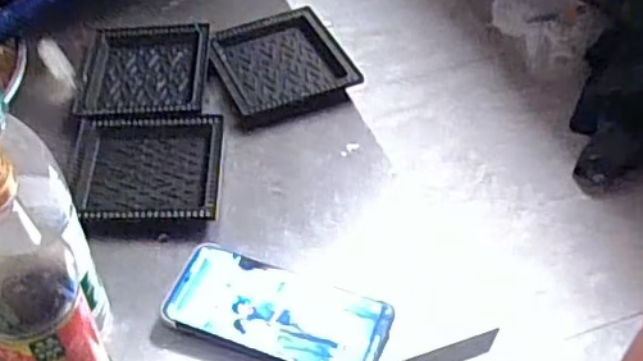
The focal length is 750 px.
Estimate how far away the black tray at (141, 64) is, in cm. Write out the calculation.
Endpoints: (82, 73), (207, 66)
Actual size ≈ 12.5 cm
Apparent size = √((207 - 82)² + (73 - 66)²) = 125 px
Depth = focal length · actual size / apparent size = 750 · 12.5 / 125 = 75.0 cm
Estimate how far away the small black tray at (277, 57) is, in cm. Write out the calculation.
Endpoints: (224, 86), (334, 37)
Actual size ≈ 11.9 cm
Apparent size = √((334 - 224)² + (86 - 37)²) = 120 px
Depth = focal length · actual size / apparent size = 750 · 11.9 / 120 = 74.4 cm
